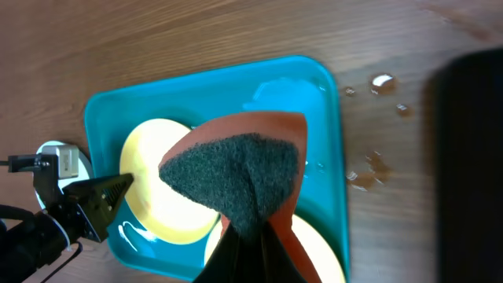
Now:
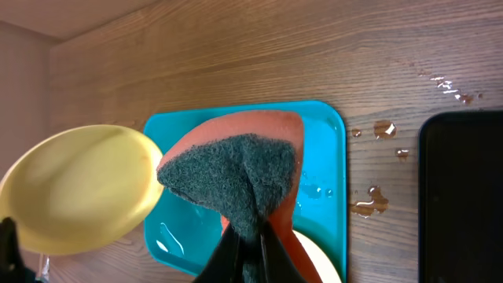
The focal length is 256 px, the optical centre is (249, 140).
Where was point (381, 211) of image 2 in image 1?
[383, 182]
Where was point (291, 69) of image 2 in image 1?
[261, 19]
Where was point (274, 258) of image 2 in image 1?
on the gripper
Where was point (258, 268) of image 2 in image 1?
on the gripper
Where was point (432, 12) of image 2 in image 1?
out of view
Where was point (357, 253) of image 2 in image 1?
[358, 231]
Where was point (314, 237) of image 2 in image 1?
[307, 215]
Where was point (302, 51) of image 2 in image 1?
out of view
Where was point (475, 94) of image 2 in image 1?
[494, 29]
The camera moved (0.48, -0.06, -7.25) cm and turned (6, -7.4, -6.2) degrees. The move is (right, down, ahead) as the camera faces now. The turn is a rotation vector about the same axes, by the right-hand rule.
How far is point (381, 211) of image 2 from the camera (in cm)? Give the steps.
Same point in image 1: (383, 182)
Lens distortion: small
Corrected for the turn = (383, 182) rotated by (-6, 7.4, 6.2) degrees = (425, 233)
Shift in x = 425 − 381 = 44 px
Pixels from centre = 425 − 249 = 176 px
Depth = (focal length × move right − pixels from centre × move ahead) ÷ shift = (256 × 0.48 − 176 × (-7.25)) ÷ 44 = (122.88 − (-1276)) ÷ 44 = 1398.88 ÷ 44 = 31.8 cm
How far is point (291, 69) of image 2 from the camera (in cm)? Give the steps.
Same point in image 1: (261, 19)
Lens distortion: small
Corrected for the turn = (261, 19) rotated by (-6, 7.4, 6.2) degrees = (305, 52)
Shift in y = 52 − 69 = -17 px
Pixels from centre = 52 − 140 = -88 px
Depth = (focal length × move down − pixels from centre × move ahead) ÷ shift = (256 × (-0.06) − (-88) × (-7.25)) ÷ (-17) = (-15.36 − 638) ÷ (-17) = -653.36 ÷ (-17) = 38.4 cm
